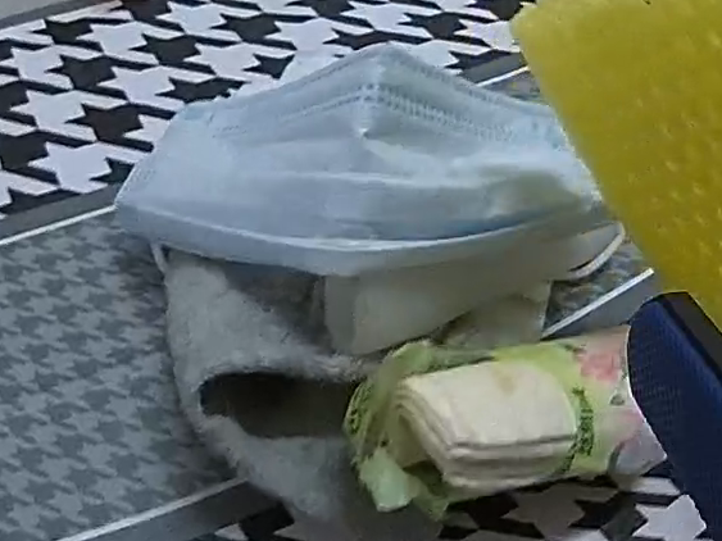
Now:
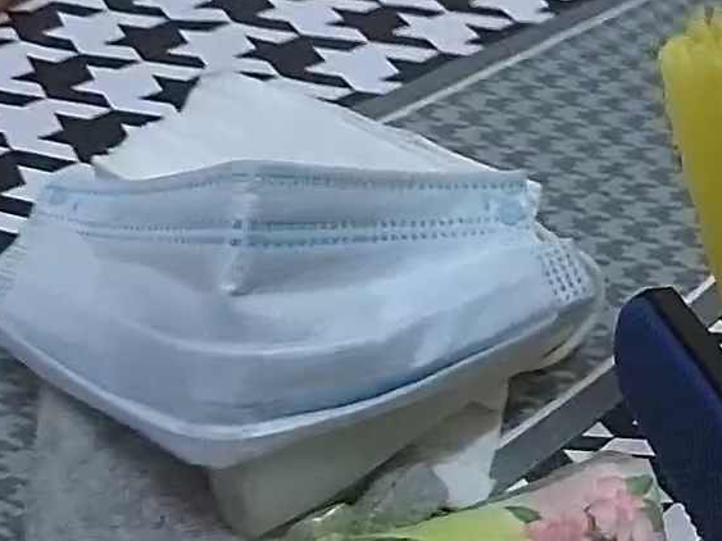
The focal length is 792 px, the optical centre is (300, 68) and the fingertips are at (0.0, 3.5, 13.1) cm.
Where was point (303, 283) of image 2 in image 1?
[411, 143]
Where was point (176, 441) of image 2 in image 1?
[311, 257]
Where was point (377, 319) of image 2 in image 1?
[463, 176]
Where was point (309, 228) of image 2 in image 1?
[418, 104]
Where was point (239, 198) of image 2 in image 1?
[371, 69]
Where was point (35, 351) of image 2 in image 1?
[179, 219]
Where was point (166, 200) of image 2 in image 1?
[299, 93]
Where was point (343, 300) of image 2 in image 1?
[438, 161]
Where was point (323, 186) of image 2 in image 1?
[429, 78]
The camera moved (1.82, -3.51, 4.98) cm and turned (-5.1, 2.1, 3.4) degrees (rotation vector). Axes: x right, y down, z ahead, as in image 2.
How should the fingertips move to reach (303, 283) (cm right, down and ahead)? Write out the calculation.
Same point in image 1: (411, 143)
Lens distortion: small
Corrected for the turn = (411, 143) rotated by (5.1, -2.1, -3.4) degrees = (383, 66)
Shift in y = 66 - 283 = -217 px
Pixels from centre = 66 - 68 = -2 px
Depth = (focal length * move down - pixels from centre * move ahead) / shift = (792 * (-3.51) - (-2) * 4.98) / (-217) = (-2779.92 - (-9.96)) / (-217) = -2769.96 / (-217) = 12.8 cm
Right of the camera = (x - centre x) * depth / focal length = (303 - 300) * 12.8 / 792 = 0.0 cm
Down from the camera = (y - centre y) * depth / focal length = (283 - 68) * 12.8 / 792 = 3.5 cm
From the fingertips = (right, down, depth) - fingertips = (0.0, 3.5, 12.8) - (0.0, 3.5, 13.1) = (0.0, 0.0, -0.3) cm
Between the fingers? yes
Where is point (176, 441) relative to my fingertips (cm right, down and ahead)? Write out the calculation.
Same point in image 1: (311, 257)
Lens distortion: too large to triangulate
Depth by eye: about 11.6 cm
Right of the camera: about -2.0 cm
Down from the camera: about 6.0 cm
From the fingertips = (right, down, depth) - fingertips = (-2.0, 6.0, 11.6) - (0.0, 3.5, 13.1) = (-2.0, 2.5, -1.5) cm
Between the fingers? no
